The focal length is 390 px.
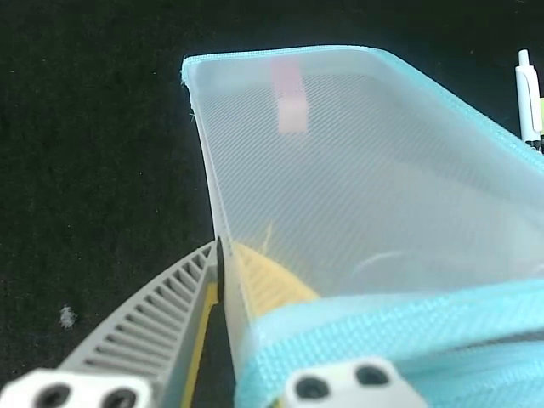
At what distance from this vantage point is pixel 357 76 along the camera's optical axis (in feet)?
0.749

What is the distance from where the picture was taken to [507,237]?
0.615 ft

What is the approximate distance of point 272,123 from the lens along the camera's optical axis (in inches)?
8.41

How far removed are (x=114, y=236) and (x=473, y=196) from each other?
195mm

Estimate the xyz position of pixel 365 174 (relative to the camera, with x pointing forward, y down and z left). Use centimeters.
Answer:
(20.3, -1.2, -5.4)

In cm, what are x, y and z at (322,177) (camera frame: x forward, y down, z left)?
(20.0, -1.1, -3.1)

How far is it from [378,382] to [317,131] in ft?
0.515

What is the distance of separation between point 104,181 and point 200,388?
13.0 cm

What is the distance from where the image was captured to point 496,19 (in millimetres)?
253

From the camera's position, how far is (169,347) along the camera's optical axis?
9.4cm

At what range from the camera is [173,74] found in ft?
0.754

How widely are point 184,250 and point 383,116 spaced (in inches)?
5.45

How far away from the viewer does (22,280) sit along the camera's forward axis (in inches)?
8.52

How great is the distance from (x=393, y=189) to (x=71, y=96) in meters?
0.187

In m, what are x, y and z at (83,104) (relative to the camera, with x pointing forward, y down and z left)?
(0.224, -0.054, 0.103)

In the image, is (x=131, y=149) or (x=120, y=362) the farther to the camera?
(x=131, y=149)

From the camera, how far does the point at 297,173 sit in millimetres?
199

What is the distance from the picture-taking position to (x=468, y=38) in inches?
9.85

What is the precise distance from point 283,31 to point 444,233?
0.494 feet

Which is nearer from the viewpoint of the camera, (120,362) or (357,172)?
(120,362)
